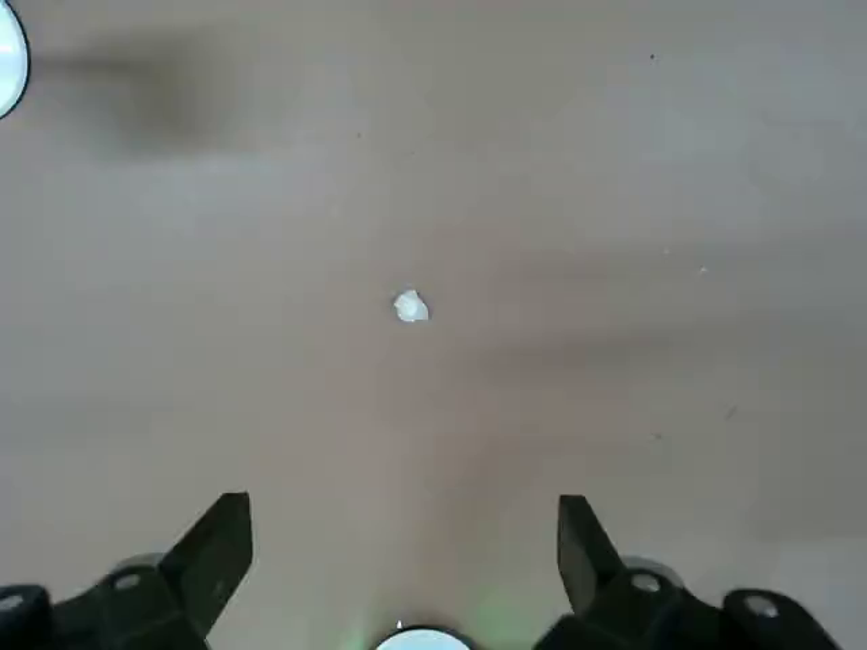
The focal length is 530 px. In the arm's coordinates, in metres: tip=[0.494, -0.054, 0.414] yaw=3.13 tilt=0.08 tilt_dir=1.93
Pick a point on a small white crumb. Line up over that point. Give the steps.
Small white crumb: pixel (412, 306)
Going straight down, the gripper lands at: (422, 301)
Error right in the picture ≈ -0.011 m
Error up in the picture ≈ -0.005 m
Picture right, in the arm's axes = (cos(yaw), sin(yaw)) = (cos(3.13), sin(3.13)) = (-1.000, 0.012)
Picture up, in the arm's axes = (-sin(yaw), cos(yaw)) = (-0.012, -1.000)
Move = error right × picture right + error up × picture up = -0.011 × (-1.000, 0.012) + (-0.005) × (-0.012, -1.000) = (0.011, 0.005) m
Target = tip + move = (0.494, -0.054) + (0.011, 0.005) = (0.505, -0.049) m
Distance to move = √(0.011² + 0.005²) = 0.012 m
Already lined up (within 0.02 m)? 0.012 < 0.02, so yes
